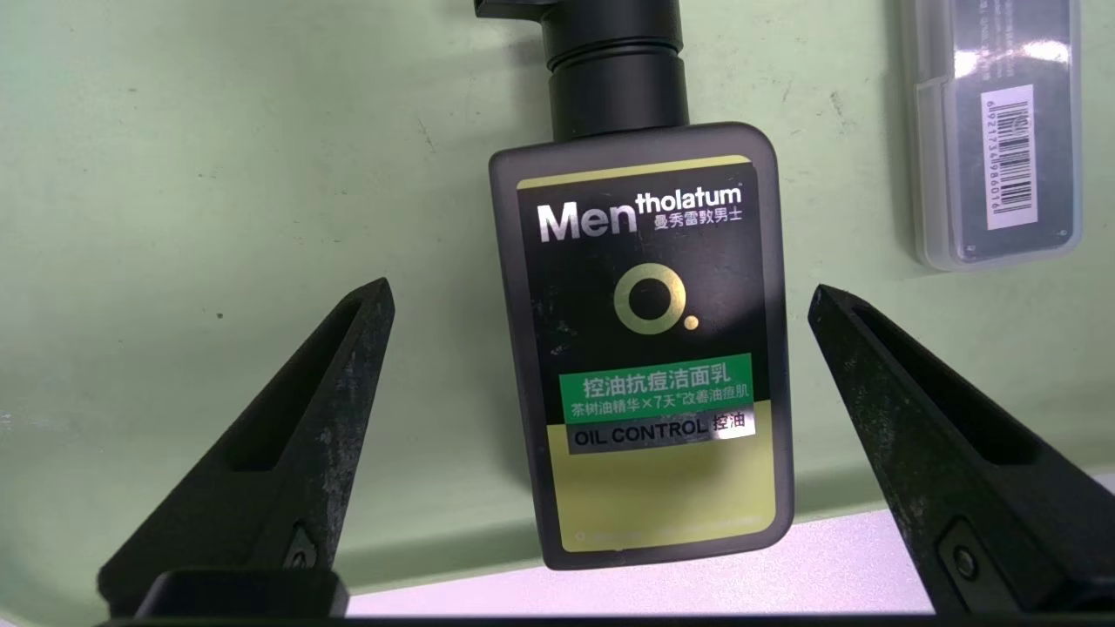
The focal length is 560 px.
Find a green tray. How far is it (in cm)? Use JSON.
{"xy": [218, 173], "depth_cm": 15.4}
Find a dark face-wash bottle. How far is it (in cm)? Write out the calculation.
Location: (645, 348)
Edge pixels: (505, 286), (783, 262)
Span in the image = √((783 - 505)² + (286 - 262)²) = 279 px
Physical span ≈ 6.2 cm
Depth = focal length × physical span / span in the image = 560 × 6.2 / 279 = 12.4 cm
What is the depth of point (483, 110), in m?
0.152
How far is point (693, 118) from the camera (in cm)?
15.2
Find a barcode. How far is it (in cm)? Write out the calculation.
Location: (994, 131)
Edge pixels: (1007, 89), (1011, 225)
Span in the image = √((1011 - 1007)² + (225 - 89)²) = 136 px
Physical span ≈ 3.4 cm
Depth = focal length × physical span / span in the image = 560 × 3.4 / 136 = 14.0 cm
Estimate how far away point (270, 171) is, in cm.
15.4
